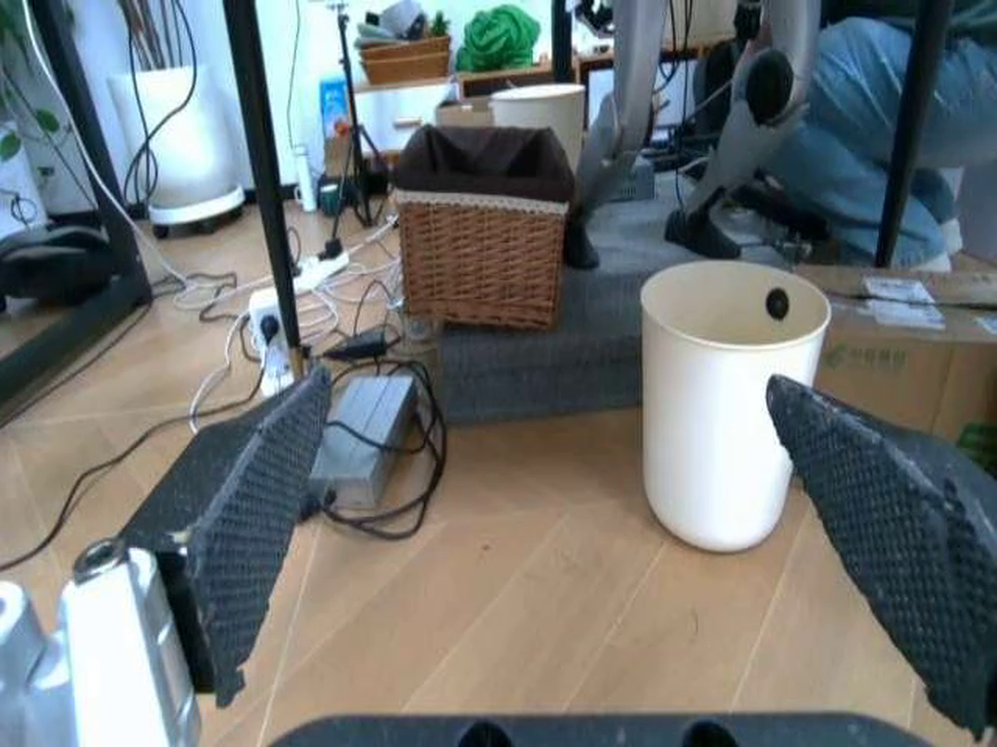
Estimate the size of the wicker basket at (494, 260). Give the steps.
Actual size ≈ 29.2 cm
Endpoints: (402, 252), (560, 266)
Size in the image = √((560 - 402)² + (266 - 252)²) = 159 px
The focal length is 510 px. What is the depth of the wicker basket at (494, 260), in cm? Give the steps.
Distance from the camera = focal length · actual size / size in the image = 510 · 29.2 / 159 = 93.7 cm
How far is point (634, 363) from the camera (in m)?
0.95
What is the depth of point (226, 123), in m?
2.27
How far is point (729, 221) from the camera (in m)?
1.40
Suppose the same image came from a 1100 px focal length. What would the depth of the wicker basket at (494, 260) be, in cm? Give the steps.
Distance from the camera = focal length · actual size / size in the image = 1100 · 29.2 / 159 = 202.0 cm
